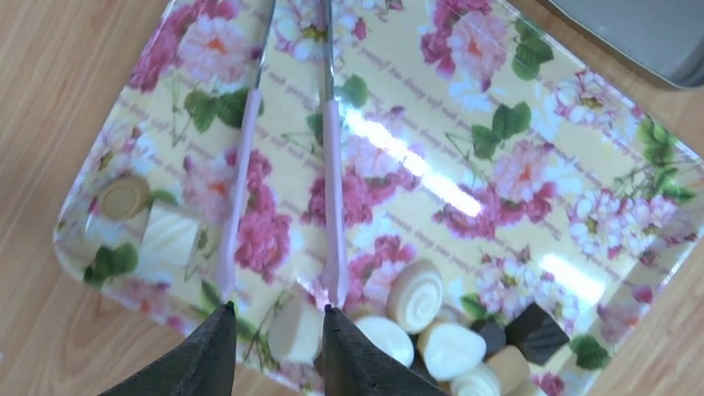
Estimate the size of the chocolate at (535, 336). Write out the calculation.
True span ≈ 2.7 cm
Opposite edges: (517, 317), (552, 354)
Span in pixels = √((552 − 517)² + (354 − 317)²) = 51 px
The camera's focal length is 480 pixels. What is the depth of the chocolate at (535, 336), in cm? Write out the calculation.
Depth = focal length × true span ÷ span in pixels = 480 × 2.7 ÷ 51 = 25.4 cm
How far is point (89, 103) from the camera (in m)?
0.225
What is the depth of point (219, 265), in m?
0.246
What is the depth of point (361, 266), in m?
0.254
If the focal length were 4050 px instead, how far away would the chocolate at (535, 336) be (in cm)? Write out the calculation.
Depth = focal length × true span ÷ span in pixels = 4050 × 2.7 ÷ 51 = 214.4 cm
